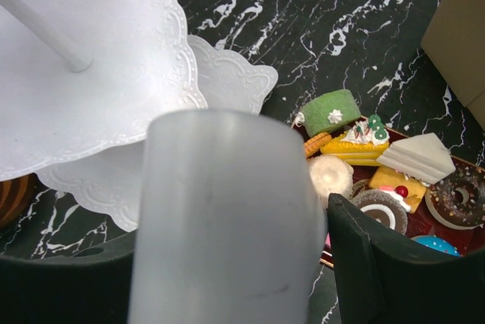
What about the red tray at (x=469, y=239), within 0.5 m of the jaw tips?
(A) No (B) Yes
B
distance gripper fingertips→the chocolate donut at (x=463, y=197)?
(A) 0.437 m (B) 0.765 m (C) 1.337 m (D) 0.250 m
D
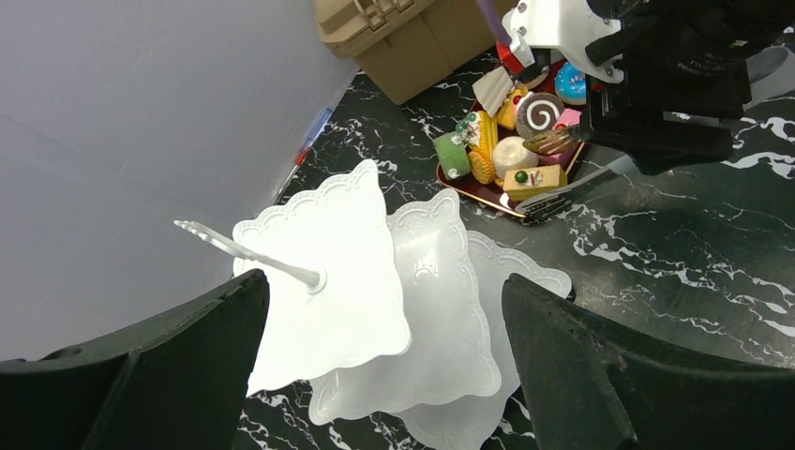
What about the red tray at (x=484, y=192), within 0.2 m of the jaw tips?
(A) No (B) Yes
A
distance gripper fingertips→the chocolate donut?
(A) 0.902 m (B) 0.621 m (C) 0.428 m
C
